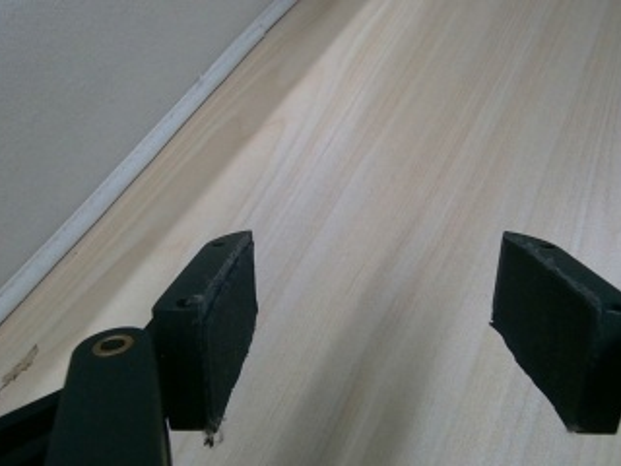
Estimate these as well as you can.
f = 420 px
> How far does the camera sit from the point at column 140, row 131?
Looks like 20.6 centimetres.
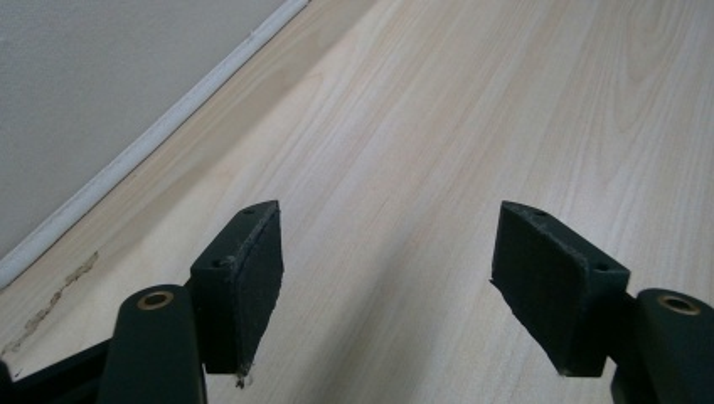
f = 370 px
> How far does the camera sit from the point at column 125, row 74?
Looks like 16.0 centimetres.
